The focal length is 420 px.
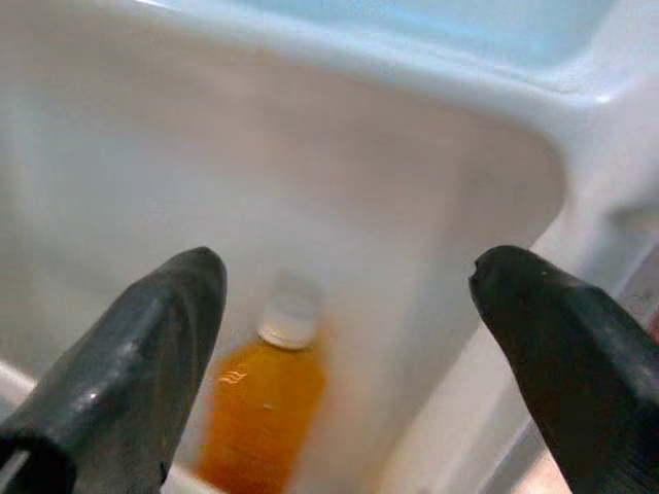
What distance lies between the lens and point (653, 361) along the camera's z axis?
5.7 cm

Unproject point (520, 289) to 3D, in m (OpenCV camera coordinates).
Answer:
(0.038, 0.010, 0.083)

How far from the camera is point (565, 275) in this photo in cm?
7.5

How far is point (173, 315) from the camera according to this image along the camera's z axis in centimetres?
6.8

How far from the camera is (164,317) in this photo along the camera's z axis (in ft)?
0.21

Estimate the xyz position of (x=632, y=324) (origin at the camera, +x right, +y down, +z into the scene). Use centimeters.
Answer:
(4.6, 1.3, 6.3)

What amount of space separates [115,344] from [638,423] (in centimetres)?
7.3

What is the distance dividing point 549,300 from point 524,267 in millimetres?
12

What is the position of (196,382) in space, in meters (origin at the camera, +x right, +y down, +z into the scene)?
(-0.025, 0.026, 0.077)

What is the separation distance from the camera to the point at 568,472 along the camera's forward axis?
0.224ft

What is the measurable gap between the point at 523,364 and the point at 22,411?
0.08 meters

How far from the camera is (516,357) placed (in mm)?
83

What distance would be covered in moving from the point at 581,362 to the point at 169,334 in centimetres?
6.5

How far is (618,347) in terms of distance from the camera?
0.198ft

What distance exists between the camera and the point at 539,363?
75 millimetres

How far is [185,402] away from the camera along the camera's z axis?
0.239ft

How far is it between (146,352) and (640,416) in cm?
6.9
